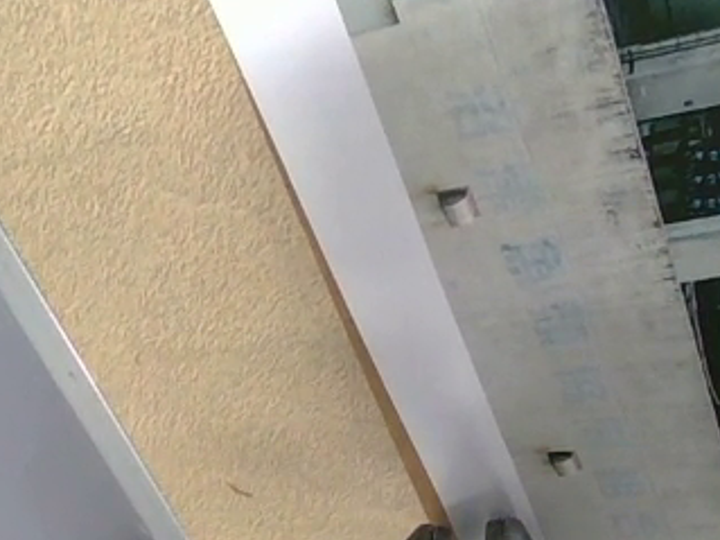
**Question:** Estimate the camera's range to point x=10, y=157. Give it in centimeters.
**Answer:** From the viewpoint of this photo, point x=10, y=157 is 14 centimeters away.

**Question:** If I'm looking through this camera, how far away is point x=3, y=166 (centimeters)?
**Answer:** The camera sees point x=3, y=166 at a depth of 14 centimeters.

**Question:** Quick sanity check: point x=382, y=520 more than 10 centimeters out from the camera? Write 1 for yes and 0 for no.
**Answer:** 1

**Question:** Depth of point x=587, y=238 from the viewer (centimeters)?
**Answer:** The estimated depth of point x=587, y=238 from the camera is 12 centimeters.

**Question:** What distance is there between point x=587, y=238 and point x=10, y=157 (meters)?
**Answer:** Point x=587, y=238 and point x=10, y=157 sit about 0.08 meters from each other.

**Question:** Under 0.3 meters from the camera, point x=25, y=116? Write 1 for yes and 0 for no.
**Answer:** 1

